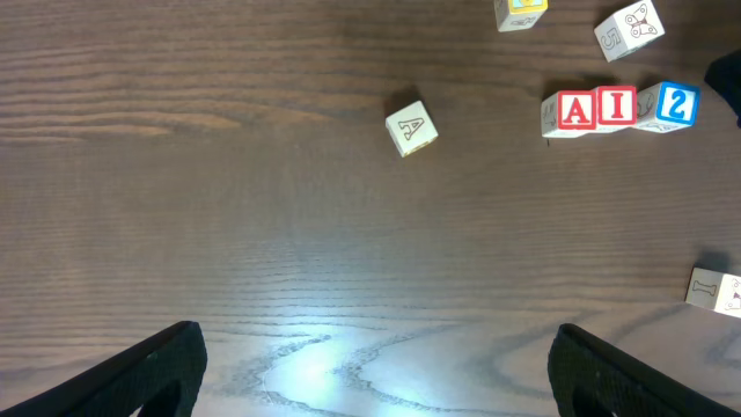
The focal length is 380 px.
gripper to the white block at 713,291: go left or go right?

right

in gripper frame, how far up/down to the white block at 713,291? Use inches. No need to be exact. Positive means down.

4

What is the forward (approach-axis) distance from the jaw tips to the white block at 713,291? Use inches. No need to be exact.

6

